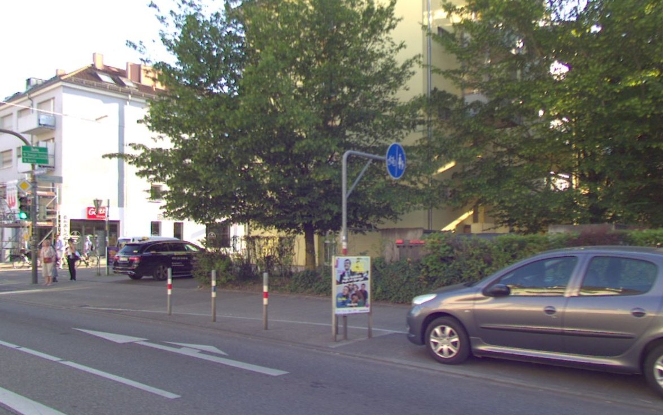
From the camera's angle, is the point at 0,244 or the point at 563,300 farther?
the point at 0,244

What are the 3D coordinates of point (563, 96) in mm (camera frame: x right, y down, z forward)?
(6637, -3101, 16757)

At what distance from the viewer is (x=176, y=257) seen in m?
20.7

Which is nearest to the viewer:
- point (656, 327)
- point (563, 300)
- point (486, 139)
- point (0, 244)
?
point (656, 327)

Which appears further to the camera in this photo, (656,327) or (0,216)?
(0,216)

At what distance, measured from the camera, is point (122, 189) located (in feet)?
136

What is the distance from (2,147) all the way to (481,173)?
4029 cm

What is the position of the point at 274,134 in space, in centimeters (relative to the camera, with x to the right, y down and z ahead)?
(-147, -177, 1419)

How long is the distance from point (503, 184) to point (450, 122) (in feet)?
8.65

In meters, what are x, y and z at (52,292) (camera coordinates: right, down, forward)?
(-8.52, 2.50, 16.64)

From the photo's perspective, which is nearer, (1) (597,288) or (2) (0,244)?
(1) (597,288)

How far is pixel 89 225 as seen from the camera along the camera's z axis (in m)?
44.1

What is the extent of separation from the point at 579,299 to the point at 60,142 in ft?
128

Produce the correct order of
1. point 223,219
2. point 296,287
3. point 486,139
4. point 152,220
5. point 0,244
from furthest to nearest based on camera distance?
point 152,220 → point 0,244 → point 486,139 → point 223,219 → point 296,287

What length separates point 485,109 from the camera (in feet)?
65.7

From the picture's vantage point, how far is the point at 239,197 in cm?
1537

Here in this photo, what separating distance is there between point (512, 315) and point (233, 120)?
8347 millimetres

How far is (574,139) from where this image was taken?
17.6m

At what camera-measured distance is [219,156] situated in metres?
16.9

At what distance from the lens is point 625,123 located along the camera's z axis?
52.4 feet

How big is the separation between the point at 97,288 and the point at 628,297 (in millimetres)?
15830

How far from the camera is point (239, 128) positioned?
14744mm

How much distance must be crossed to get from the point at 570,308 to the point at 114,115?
133 feet
